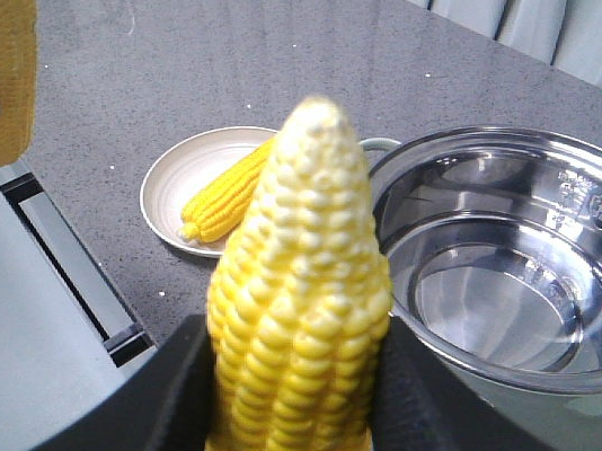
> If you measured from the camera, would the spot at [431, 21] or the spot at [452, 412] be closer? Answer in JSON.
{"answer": "spot at [452, 412]"}
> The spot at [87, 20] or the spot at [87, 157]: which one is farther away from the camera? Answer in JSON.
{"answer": "spot at [87, 20]"}
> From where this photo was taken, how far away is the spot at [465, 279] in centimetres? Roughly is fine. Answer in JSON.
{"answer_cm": 50}
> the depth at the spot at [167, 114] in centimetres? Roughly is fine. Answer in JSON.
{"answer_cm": 73}
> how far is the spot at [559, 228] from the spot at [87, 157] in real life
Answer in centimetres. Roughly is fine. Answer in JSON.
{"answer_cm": 52}
